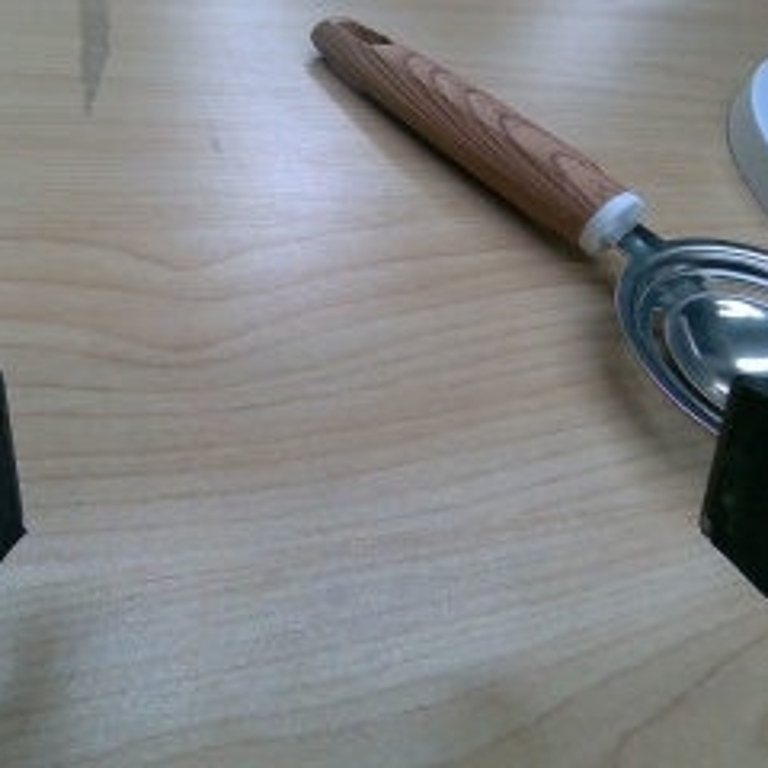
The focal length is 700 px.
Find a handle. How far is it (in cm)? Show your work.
Pixel: (539, 174)
Edges: (454, 158), (493, 99)
Apparent span = √((493 - 454)² + (158 - 99)²) = 71 px
Actual span ≈ 1.8 cm
Depth = focal length × actual span / apparent span = 700 × 1.8 / 71 = 17.7 cm
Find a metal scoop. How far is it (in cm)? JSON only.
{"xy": [728, 312], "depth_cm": 16.2}
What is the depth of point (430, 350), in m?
0.156
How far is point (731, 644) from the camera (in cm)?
12.2
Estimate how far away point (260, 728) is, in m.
0.104
